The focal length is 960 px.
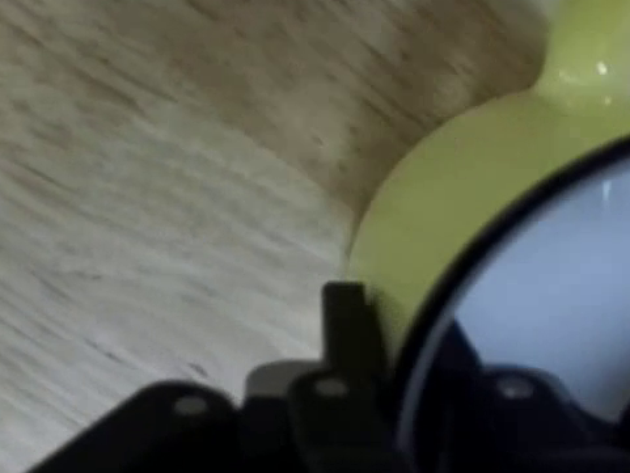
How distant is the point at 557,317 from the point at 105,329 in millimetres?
98

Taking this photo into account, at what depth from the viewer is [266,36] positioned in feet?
0.66

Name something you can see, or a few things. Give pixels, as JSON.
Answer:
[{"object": "cup", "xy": [459, 188]}]

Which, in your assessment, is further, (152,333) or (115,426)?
(152,333)

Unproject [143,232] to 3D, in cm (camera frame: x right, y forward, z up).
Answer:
(-3.8, 21.1, 0.1)

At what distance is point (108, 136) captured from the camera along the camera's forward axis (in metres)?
0.20

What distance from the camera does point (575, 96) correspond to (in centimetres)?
19.4

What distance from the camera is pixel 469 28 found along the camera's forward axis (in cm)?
20.5

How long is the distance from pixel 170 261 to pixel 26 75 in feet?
0.17

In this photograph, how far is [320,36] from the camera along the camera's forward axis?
0.20 meters

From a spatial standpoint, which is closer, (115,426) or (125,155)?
(115,426)

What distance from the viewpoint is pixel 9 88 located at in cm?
20.1

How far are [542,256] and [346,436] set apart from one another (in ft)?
0.32

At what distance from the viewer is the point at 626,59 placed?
195 mm

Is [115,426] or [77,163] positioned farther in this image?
[77,163]

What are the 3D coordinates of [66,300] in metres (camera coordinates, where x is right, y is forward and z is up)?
(-0.057, 0.214, -0.015)

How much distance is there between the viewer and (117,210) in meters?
0.21

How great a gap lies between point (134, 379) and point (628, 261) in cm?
11.0
